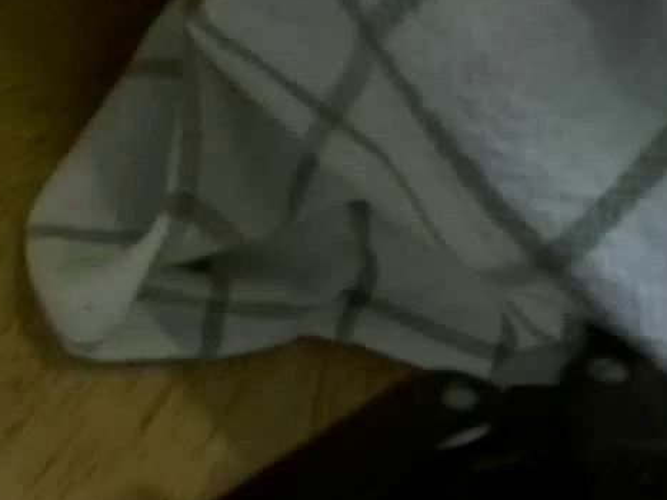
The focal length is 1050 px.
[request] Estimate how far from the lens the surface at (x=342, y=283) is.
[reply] 9.4 inches or so.
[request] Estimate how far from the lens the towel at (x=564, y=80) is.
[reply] 4.9 inches or so.
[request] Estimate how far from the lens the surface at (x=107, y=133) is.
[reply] 8.4 inches or so.
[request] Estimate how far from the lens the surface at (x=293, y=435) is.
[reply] 9.8 inches or so.
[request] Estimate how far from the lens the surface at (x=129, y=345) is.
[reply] 8.9 inches or so.
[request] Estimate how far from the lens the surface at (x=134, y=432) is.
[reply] 9.3 inches or so.
